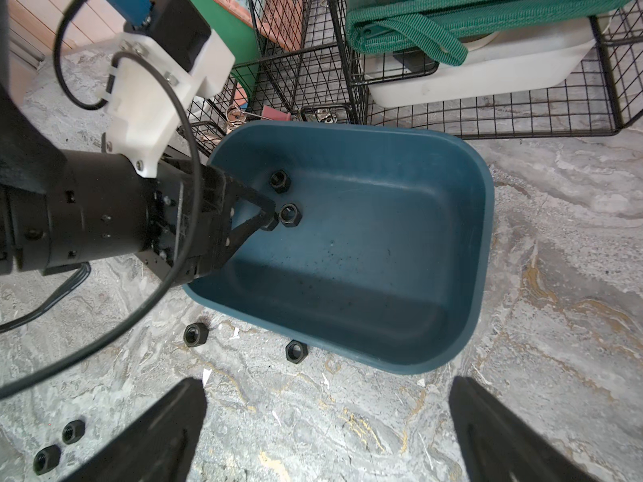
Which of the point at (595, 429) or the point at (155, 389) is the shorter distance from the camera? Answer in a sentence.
The point at (595, 429) sits closer.
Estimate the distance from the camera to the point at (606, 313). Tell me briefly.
Maybe 0.196 meters.
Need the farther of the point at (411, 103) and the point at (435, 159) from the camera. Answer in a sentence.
The point at (411, 103) is further.
